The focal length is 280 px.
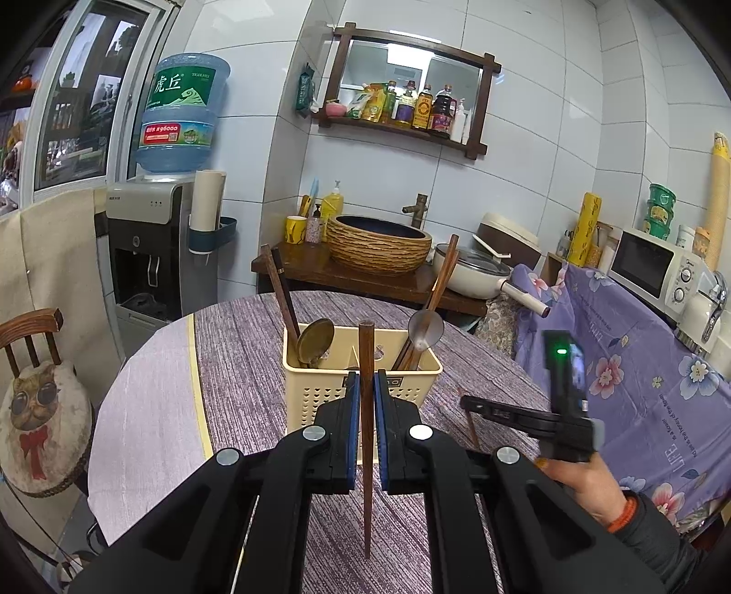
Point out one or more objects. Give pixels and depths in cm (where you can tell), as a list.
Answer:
- cream utensil holder (411, 393)
- white pan (475, 274): 81.6 cm
- chair (41, 398)
- microwave (658, 267)
- water dispenser (151, 256)
- brown wooden chopstick (367, 347): 11.5 cm

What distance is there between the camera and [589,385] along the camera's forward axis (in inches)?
29.02

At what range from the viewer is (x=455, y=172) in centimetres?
110.0

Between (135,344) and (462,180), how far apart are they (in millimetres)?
1464

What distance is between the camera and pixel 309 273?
0.842 meters

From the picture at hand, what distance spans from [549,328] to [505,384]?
0.494 meters

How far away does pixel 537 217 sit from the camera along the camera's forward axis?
114.8cm

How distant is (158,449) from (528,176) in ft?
5.030

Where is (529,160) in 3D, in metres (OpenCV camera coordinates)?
(0.775, -0.695, 1.033)

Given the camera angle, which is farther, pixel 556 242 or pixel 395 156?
pixel 556 242

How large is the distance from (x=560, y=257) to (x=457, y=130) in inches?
31.22

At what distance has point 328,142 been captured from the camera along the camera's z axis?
1070mm

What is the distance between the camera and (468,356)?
563 millimetres

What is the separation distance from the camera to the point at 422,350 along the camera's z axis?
0.271m

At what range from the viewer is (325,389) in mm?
222

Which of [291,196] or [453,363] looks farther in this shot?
[291,196]

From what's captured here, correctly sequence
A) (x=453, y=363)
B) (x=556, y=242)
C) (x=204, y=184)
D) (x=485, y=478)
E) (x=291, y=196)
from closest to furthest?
1. (x=485, y=478)
2. (x=453, y=363)
3. (x=204, y=184)
4. (x=291, y=196)
5. (x=556, y=242)

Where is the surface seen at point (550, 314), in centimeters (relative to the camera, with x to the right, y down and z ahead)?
(64.0, 2.6, 82.4)
